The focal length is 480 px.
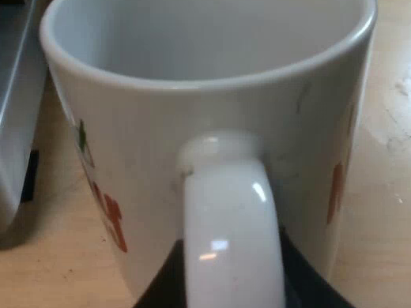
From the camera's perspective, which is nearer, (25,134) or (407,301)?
(407,301)

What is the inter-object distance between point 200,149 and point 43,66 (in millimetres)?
216

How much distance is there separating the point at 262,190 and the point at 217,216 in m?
0.011

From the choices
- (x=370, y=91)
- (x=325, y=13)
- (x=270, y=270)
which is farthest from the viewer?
(x=370, y=91)

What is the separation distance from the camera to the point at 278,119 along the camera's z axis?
100 mm

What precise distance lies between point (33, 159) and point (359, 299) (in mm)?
188

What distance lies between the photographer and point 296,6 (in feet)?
0.467

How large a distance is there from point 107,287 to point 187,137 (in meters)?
0.146

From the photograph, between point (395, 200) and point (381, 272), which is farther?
point (395, 200)

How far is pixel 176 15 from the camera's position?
0.514 ft

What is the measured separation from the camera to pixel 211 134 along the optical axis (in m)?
0.097

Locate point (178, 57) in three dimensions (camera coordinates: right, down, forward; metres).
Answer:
(-0.009, -0.033, 0.164)

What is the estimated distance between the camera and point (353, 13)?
122mm

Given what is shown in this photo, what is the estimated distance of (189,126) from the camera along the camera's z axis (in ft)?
0.315

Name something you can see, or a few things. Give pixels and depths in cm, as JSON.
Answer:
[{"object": "empty mug", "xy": [205, 57], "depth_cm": 16.5}, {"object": "handle", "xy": [229, 231], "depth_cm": 7.9}]

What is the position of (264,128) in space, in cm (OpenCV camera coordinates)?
(1.2, -0.5, 10.0)

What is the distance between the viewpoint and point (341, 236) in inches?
9.03

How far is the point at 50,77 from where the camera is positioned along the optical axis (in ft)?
1.050
